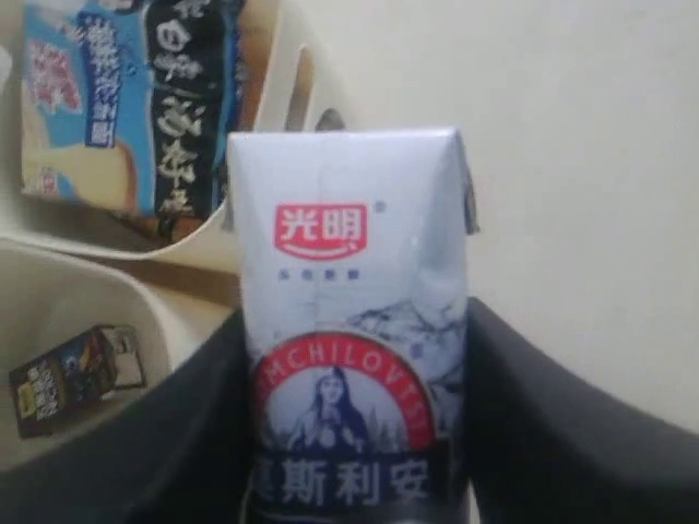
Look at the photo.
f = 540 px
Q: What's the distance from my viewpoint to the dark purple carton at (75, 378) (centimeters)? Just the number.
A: 38.6
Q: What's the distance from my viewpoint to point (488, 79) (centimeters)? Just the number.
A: 36.3
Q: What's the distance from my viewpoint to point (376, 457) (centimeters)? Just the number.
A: 8.9
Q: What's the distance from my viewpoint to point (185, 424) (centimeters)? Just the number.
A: 7.5
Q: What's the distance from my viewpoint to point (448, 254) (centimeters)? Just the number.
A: 9.8
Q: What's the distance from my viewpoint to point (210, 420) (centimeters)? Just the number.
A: 7.7
